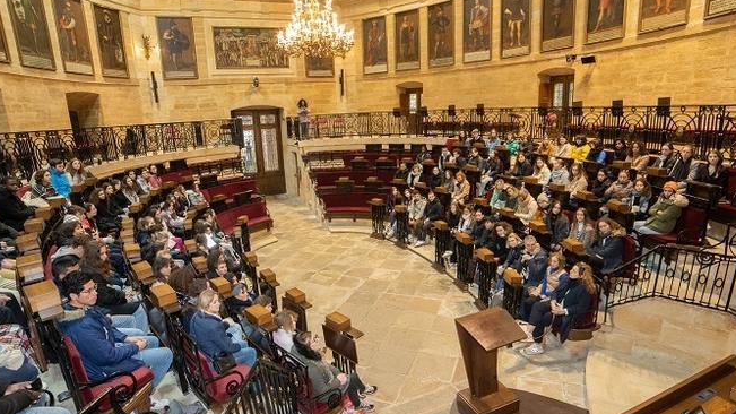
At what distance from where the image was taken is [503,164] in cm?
1003

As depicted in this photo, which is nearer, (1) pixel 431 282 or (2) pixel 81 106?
(1) pixel 431 282

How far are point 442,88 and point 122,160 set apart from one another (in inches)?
445

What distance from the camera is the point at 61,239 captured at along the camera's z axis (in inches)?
191

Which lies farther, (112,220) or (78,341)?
(112,220)

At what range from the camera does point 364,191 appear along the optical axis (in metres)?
12.6

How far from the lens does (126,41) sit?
14968 millimetres

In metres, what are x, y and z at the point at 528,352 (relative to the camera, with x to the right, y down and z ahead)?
(2.19, 1.98, 5.46)

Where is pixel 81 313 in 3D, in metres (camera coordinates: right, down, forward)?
(-2.11, 0.79, 3.06)

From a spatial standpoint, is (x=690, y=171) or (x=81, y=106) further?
(x=81, y=106)

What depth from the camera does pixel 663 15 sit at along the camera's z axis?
31.5 ft

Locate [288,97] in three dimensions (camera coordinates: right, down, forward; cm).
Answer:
(-333, -462, 1746)

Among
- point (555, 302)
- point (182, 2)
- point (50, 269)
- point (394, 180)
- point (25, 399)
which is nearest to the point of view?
point (25, 399)

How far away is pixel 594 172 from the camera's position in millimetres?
8064

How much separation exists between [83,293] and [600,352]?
224 inches

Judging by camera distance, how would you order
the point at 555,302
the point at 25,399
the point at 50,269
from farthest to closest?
1. the point at 555,302
2. the point at 50,269
3. the point at 25,399

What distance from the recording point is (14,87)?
10478mm

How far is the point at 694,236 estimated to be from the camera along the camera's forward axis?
19.0 feet

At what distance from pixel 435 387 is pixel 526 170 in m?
5.93

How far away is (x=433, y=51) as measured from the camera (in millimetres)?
16180

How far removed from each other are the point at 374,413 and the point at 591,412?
2.32m

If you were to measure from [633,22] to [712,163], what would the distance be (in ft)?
20.2

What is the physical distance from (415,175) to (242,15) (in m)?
10.6
